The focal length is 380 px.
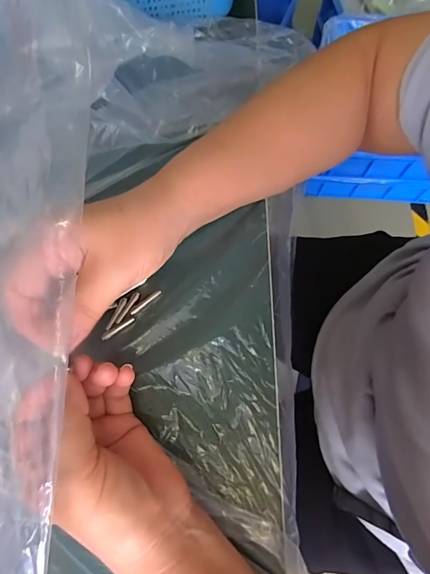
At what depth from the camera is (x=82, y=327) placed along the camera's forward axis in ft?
0.703

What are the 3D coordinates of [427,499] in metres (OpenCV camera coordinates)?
(0.128, 0.132, 0.241)

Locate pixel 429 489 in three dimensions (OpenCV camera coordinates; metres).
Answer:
(0.127, 0.124, 0.239)

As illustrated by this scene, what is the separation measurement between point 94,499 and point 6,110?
272 millimetres

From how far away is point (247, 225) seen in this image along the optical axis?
32.1cm

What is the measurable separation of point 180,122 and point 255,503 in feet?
0.974

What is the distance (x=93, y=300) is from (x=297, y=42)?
0.297 m

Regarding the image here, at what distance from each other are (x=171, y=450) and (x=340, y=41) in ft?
1.092

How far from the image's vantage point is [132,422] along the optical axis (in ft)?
0.834

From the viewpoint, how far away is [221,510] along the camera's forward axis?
0.810ft

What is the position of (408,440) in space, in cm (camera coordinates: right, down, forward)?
(12.6, 10.4, 26.2)

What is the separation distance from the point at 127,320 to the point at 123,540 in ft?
0.489

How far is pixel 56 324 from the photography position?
0.689 ft

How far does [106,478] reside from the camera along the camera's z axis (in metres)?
0.194

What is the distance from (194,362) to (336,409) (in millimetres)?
209

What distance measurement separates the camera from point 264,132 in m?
0.296

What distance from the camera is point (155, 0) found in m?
0.338

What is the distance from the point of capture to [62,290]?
8.25 inches
